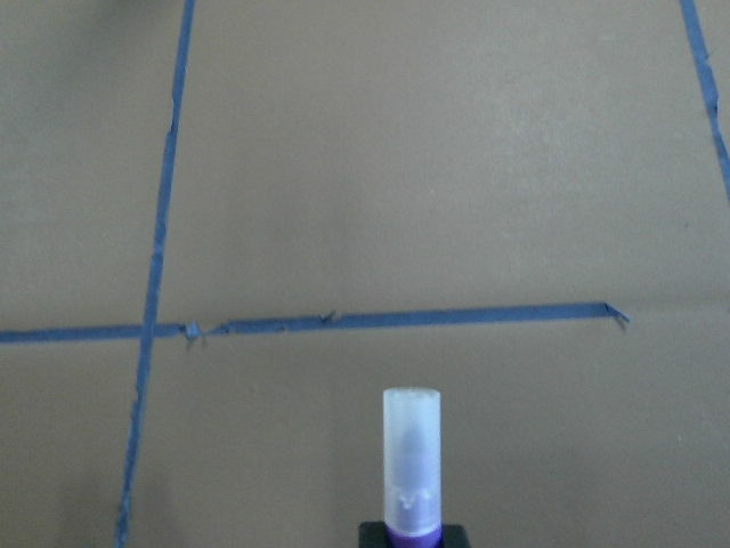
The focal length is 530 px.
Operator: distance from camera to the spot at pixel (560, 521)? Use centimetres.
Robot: 29.3 centimetres
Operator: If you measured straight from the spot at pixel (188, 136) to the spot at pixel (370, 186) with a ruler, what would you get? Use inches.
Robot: 6.2 inches
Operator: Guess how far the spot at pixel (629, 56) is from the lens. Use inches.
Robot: 15.2 inches
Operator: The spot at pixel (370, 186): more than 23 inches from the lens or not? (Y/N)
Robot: N
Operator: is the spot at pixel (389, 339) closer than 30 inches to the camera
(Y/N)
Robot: Y
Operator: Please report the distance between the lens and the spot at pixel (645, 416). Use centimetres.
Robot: 30.5 centimetres
